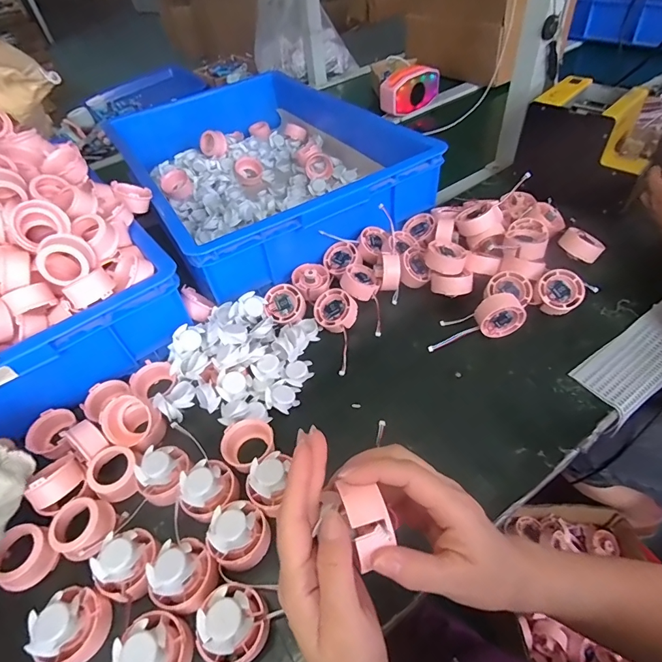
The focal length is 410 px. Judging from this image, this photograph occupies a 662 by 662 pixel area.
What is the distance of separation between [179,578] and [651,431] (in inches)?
22.70

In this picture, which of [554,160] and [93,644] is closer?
[93,644]

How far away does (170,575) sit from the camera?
0.34m

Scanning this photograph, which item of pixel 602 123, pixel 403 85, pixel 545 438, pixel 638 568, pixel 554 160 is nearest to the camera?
pixel 638 568

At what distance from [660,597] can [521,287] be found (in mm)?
337

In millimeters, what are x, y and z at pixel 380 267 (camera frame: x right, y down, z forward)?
(68, -87, 573)

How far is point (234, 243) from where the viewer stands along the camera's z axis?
52.5 cm

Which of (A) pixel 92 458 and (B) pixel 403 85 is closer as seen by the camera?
(A) pixel 92 458

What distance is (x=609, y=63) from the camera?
114.7cm

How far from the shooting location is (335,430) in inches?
18.22

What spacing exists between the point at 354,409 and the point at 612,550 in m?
0.65

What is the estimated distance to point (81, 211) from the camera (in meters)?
0.50

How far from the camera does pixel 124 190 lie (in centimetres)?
57.5

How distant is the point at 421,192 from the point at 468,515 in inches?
20.64

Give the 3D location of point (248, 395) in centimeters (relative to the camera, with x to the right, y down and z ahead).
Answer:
(-9.7, 7.6, 48.9)

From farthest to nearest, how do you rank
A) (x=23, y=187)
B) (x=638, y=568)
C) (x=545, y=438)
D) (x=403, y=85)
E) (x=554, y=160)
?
(x=403, y=85)
(x=554, y=160)
(x=23, y=187)
(x=545, y=438)
(x=638, y=568)

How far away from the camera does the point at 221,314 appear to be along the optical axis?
0.56 m

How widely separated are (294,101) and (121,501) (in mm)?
880

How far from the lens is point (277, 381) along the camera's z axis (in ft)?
1.63

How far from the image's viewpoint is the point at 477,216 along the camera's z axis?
1.943 ft

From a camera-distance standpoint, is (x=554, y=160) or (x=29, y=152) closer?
(x=29, y=152)

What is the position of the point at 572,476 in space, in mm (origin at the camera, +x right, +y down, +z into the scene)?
(355, 213, 609)

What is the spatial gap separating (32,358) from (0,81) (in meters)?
0.44
